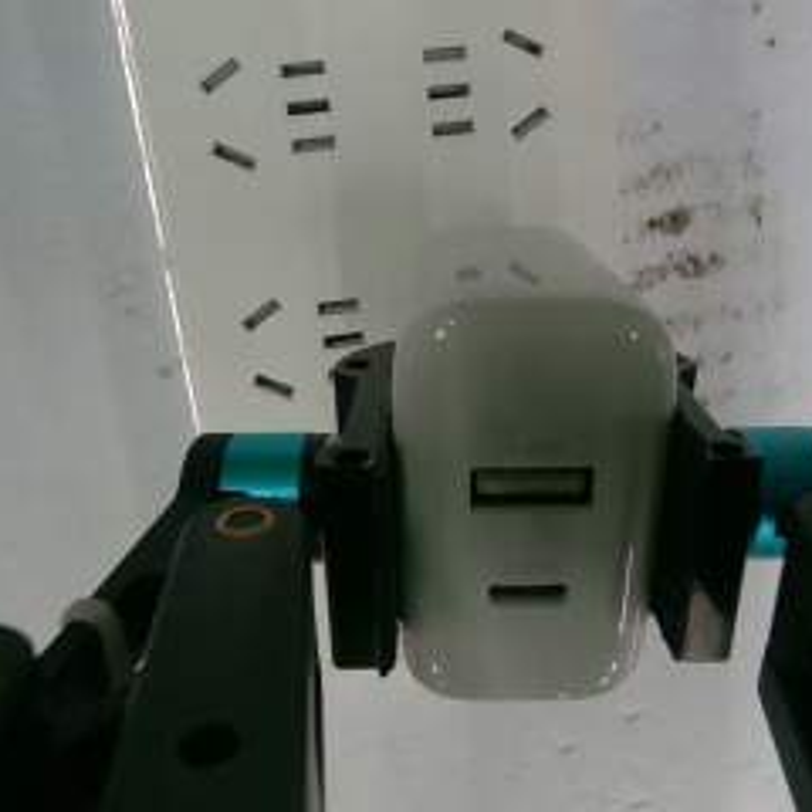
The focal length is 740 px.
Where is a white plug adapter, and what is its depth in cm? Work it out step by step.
Location: (532, 377)
Endpoints: (400, 463), (661, 463)
Size in pixels = 661 - 400 = 261 px
Actual size: about 3.1 cm
Distance = focal length * actual size / size in pixels = 740 * 3.1 / 261 = 8.8 cm
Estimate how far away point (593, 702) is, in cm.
19.7
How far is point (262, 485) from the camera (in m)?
0.089
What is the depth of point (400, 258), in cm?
13.7
